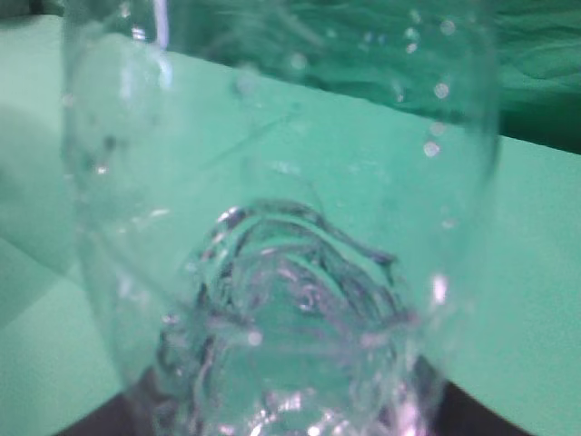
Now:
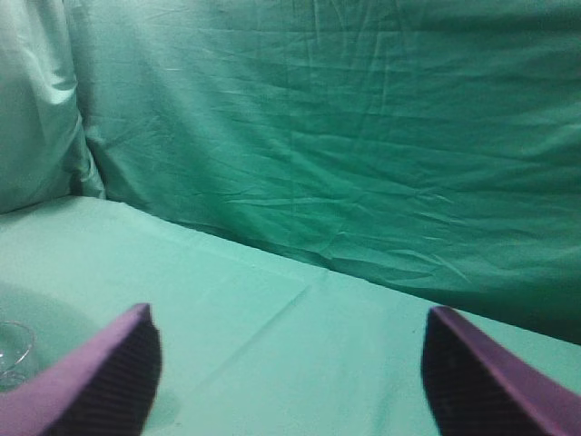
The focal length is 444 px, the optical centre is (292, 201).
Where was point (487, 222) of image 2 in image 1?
[525, 19]
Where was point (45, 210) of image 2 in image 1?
[2, 26]
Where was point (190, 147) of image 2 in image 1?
out of view
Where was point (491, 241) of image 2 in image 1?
[526, 44]
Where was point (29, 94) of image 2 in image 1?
out of view
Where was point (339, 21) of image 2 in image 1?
out of view
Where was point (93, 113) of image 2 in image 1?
out of view
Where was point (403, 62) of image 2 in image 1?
out of view
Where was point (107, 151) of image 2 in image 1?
out of view
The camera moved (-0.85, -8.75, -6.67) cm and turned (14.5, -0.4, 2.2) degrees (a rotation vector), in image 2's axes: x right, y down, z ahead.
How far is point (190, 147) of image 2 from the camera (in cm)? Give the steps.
In image 1: out of view, so can't triangulate
Depth: about 70.7 cm
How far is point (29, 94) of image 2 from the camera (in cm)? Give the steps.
In image 1: out of view, so can't triangulate
Depth: about 72.9 cm
